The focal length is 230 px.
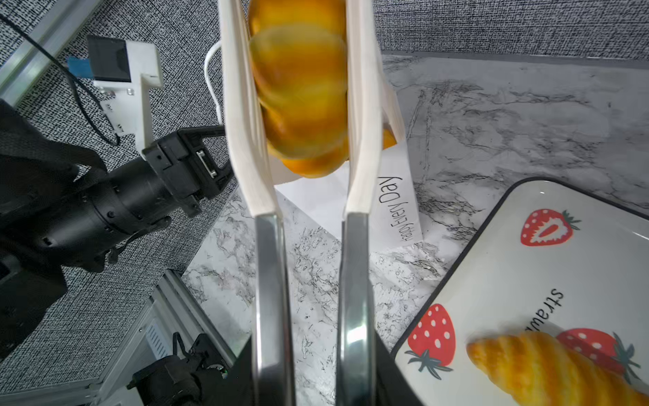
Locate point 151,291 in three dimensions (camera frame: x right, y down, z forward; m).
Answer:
(-0.454, 0.217, 0.603)

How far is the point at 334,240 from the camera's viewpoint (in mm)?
453

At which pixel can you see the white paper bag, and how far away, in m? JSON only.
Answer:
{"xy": [390, 204], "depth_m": 0.244}

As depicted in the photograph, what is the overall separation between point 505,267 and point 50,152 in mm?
487

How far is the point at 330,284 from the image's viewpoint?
1.399 ft

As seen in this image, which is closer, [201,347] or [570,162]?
[570,162]

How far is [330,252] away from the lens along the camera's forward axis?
447 mm

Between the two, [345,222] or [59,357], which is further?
[59,357]

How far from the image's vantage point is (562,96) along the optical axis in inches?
15.10

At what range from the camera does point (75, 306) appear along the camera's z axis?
0.484 metres

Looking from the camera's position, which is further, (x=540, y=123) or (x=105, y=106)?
(x=540, y=123)

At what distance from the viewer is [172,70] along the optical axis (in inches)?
18.66

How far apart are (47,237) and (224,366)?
37.4cm

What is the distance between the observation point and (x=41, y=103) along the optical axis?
0.354 metres

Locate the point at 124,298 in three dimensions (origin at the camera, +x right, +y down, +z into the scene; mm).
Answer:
(-486, 216, 555)

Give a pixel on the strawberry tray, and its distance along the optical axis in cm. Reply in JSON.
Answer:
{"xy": [534, 265], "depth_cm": 32.1}

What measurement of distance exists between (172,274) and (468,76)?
0.812 metres

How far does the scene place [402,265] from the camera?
1.274 feet

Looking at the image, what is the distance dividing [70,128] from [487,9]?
0.776 m

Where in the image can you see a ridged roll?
[300,96]
